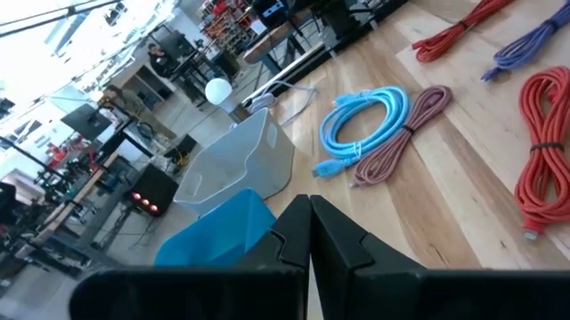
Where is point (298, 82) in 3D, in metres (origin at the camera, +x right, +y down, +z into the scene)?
(0.030, -0.206, 0.737)

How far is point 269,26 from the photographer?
0.56 m

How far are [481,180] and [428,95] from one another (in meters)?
0.14

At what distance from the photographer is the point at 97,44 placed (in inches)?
177.93

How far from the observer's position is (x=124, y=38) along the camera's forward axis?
471.0 centimetres

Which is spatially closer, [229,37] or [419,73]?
[419,73]

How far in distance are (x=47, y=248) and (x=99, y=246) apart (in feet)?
1.74

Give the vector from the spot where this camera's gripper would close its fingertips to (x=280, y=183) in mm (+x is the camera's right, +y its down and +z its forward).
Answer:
(-19, 13, 331)

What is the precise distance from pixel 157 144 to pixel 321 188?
4.29 metres

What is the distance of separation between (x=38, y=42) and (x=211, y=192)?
5.15m

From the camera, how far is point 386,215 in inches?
11.33

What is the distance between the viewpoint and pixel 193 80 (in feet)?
17.77

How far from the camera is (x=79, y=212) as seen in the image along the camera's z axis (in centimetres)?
315.2

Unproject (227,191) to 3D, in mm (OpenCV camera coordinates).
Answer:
(-91, 44, 442)

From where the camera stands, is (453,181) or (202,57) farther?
(202,57)

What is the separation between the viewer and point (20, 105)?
3.81m

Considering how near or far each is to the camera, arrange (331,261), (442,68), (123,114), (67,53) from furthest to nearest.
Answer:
(67,53) → (123,114) → (442,68) → (331,261)

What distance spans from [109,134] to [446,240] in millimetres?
4317

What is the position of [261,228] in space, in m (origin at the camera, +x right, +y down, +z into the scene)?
(-0.030, 0.076, 0.332)

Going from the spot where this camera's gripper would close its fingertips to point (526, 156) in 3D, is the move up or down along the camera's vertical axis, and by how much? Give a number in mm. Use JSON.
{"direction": "up", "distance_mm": 25}

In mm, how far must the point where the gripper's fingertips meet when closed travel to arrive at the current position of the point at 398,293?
69

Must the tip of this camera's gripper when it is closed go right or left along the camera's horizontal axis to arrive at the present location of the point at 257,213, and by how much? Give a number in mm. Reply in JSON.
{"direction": "left", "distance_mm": 44}

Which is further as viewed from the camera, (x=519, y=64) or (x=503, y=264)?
(x=519, y=64)

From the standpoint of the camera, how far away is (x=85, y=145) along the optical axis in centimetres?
356.7

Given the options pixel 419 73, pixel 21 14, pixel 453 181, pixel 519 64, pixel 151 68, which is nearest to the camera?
pixel 453 181

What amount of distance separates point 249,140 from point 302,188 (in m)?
0.17

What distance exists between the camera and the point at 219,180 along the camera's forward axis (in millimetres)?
588
